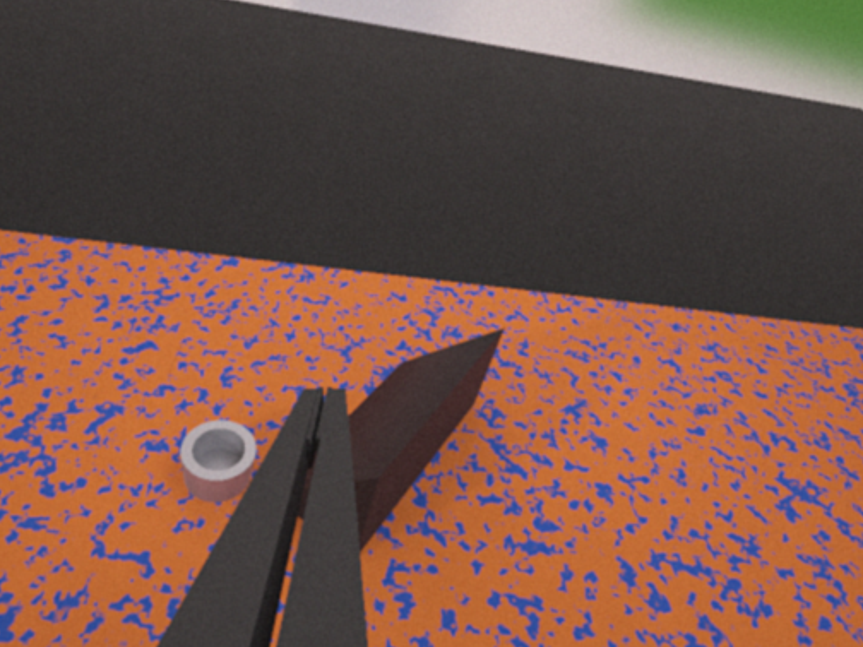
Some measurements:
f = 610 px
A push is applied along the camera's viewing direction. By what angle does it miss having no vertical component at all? 38 deg
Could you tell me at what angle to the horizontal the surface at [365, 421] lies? 50 deg
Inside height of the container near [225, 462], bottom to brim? 0.5 in
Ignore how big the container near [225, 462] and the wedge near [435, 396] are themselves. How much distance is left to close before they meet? 0.4 in
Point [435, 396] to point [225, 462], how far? 3.7 in
